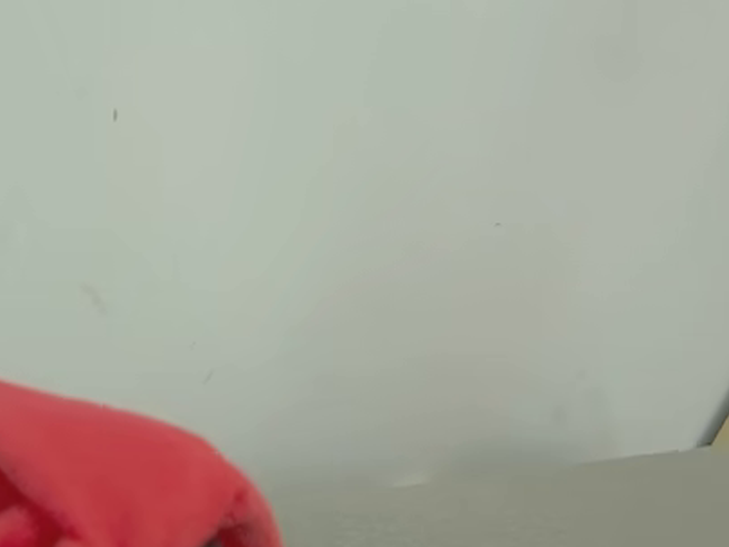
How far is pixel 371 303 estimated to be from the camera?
1.086 meters

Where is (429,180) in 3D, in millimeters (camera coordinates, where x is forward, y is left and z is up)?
(1073, -66, 99)

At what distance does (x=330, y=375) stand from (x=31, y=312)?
42.1 cm

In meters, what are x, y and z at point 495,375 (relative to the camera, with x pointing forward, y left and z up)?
(1.327, -0.180, -0.146)

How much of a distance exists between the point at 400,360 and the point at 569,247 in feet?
0.969

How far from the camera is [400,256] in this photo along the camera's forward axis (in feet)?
3.580

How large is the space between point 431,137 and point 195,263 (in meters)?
0.311

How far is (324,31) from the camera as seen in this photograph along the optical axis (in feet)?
2.936

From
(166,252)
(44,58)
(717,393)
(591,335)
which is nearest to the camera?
(44,58)

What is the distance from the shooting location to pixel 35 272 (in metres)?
0.757

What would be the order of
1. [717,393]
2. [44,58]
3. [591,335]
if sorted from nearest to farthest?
[44,58] < [591,335] < [717,393]

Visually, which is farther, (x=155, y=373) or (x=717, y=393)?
(x=717, y=393)

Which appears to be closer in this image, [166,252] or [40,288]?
[40,288]

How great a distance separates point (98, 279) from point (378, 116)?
34.4 centimetres

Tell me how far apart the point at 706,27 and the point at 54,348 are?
3.057 ft

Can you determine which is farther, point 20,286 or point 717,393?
point 717,393

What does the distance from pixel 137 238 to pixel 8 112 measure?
0.179m

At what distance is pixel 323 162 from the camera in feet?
3.128

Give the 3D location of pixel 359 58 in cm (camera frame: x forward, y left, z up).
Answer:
(93.5, 1.1, 20.5)

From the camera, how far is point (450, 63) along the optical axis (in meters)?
1.025

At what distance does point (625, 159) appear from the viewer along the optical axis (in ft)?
4.325

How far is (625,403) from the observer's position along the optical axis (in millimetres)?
1630

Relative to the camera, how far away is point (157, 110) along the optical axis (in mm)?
795
